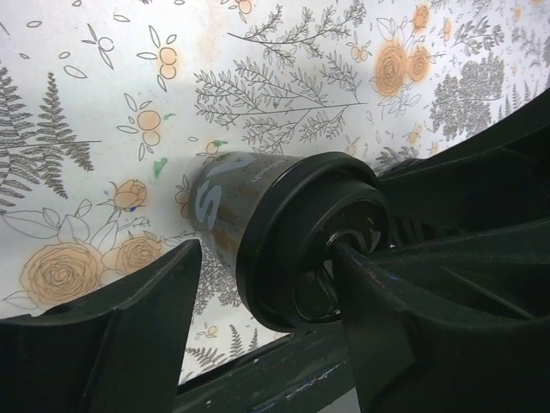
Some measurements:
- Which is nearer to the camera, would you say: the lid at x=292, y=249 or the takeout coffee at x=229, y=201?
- The lid
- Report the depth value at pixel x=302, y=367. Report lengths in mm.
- About 347 millimeters
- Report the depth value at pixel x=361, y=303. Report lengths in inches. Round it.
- About 4 inches
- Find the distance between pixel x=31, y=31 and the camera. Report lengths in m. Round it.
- About 0.15 meters
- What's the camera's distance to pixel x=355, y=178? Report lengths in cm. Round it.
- About 15 centimeters
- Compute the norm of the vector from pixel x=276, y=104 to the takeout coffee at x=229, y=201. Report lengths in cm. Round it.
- About 10 centimeters
